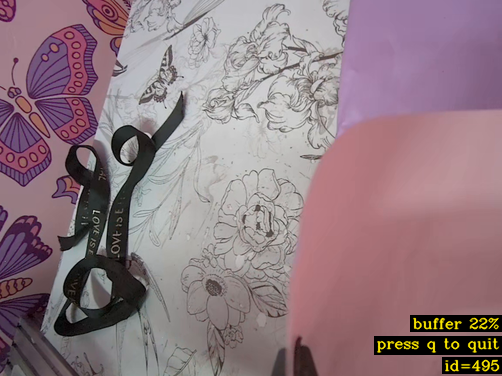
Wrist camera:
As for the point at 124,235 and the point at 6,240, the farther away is the point at 6,240.
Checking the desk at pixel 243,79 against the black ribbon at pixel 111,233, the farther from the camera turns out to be the black ribbon.
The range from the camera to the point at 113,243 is 0.415 meters.
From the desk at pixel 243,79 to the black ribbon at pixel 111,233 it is 0.257 meters.
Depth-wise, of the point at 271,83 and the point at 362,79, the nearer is the point at 362,79.
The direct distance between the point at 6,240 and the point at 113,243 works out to 0.233 meters.
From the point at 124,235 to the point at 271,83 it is 0.270 meters.
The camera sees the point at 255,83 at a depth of 0.330 meters.
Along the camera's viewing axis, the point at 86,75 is 0.568 meters out.
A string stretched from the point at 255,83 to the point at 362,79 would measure 0.123 meters.
